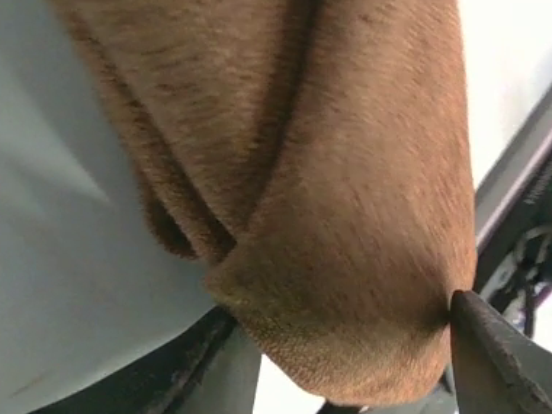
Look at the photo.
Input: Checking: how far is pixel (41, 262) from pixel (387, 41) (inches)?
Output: 2.7in.
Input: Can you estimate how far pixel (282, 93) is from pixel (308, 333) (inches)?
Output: 1.9in.
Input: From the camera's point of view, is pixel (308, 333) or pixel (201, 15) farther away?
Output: Pixel (308, 333).
